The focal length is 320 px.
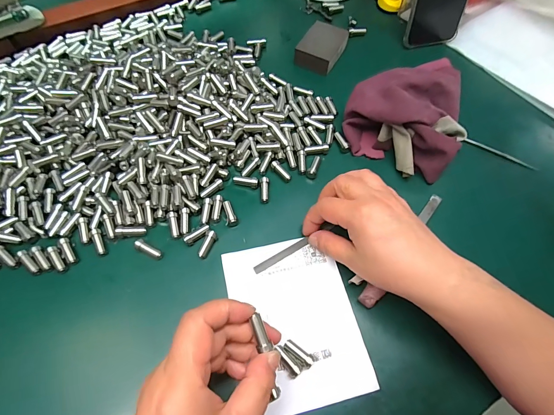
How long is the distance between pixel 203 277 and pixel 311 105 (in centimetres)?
23.8

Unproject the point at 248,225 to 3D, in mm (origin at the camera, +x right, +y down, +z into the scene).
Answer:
(-28, 19, 322)

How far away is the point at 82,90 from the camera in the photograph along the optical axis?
0.359 metres

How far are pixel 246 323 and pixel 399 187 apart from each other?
0.751ft

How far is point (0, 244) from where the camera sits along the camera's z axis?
0.989ft

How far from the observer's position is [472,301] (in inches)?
8.67

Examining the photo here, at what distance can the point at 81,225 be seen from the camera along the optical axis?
0.312 meters

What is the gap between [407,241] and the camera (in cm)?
23.8

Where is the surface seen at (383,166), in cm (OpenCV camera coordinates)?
(12.0, -4.6, 35.8)

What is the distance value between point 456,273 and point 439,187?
0.631ft

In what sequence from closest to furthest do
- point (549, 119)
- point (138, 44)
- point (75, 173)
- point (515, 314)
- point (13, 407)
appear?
point (515, 314) → point (13, 407) → point (75, 173) → point (549, 119) → point (138, 44)

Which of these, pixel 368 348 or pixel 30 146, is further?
pixel 30 146

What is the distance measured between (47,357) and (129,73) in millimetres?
301

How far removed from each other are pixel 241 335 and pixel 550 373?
205 mm

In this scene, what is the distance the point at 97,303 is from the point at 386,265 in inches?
10.04

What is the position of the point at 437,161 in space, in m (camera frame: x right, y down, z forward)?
(0.166, -0.048, 0.330)

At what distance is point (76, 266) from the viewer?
30.2 cm

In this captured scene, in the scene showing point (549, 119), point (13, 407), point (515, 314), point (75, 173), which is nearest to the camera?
point (515, 314)

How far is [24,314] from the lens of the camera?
28.2cm

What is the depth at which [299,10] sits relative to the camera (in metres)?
0.489

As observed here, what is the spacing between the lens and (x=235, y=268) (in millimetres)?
298

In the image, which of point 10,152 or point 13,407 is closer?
point 13,407

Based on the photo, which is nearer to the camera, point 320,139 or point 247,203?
point 247,203
